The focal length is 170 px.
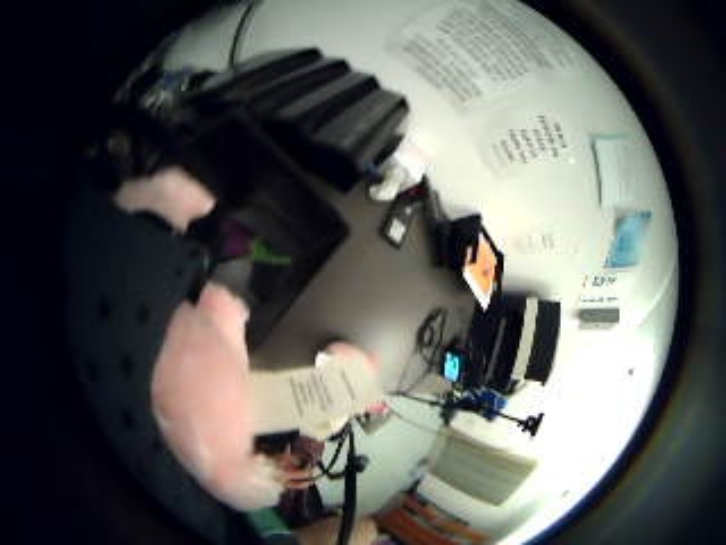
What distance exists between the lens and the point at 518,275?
0.821 meters

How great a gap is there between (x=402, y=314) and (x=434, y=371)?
1.071 feet

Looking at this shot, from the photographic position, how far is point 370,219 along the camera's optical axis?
1.630 ft

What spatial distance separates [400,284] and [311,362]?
33.7 centimetres

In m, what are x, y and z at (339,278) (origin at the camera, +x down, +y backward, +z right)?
(0.039, -0.430, -0.074)

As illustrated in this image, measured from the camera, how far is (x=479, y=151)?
0.380 m

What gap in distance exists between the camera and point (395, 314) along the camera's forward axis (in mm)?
514

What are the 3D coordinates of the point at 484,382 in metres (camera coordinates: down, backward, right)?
(0.749, -0.786, 0.723)

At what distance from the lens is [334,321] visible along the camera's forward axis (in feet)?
1.355

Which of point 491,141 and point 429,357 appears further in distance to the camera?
point 429,357

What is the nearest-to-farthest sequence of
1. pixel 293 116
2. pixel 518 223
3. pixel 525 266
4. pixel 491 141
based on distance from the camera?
pixel 293 116 → pixel 491 141 → pixel 518 223 → pixel 525 266

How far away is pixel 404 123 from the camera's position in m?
0.412

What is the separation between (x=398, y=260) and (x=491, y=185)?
411 mm

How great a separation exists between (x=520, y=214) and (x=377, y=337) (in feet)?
2.199

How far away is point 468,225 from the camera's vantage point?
61.8 centimetres

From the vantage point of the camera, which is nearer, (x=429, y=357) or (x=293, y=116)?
(x=293, y=116)

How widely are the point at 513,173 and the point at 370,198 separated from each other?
45.6 centimetres

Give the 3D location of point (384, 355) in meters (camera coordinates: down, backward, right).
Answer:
(0.283, -0.482, 0.049)

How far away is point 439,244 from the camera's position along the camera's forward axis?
2.006 feet

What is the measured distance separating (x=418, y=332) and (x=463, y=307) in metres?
0.320

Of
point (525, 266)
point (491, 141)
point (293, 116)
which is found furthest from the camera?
point (525, 266)

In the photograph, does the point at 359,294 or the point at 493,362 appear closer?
the point at 359,294

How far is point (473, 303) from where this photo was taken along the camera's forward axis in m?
0.771
